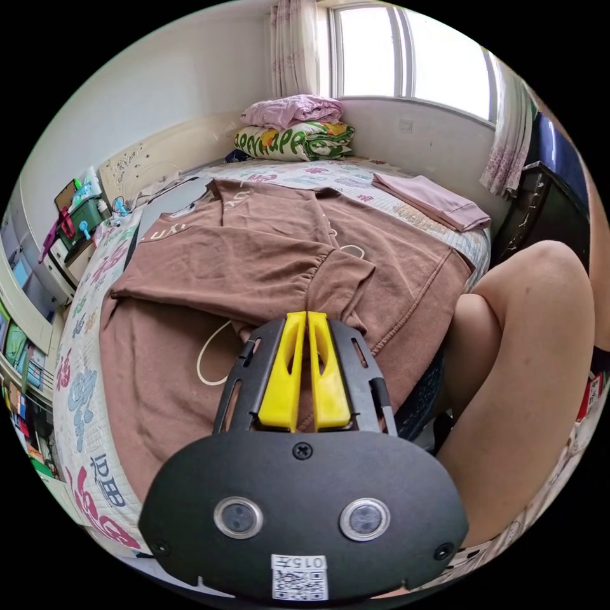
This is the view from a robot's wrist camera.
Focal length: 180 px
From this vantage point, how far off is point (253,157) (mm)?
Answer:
About 1532 mm.
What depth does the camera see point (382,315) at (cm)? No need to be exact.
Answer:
About 24 cm.
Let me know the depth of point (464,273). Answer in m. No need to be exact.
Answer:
About 0.34 m.
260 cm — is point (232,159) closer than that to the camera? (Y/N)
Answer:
Y.
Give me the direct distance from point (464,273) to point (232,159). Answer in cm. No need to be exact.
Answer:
About 249 cm.
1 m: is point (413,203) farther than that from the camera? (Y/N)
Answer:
N.
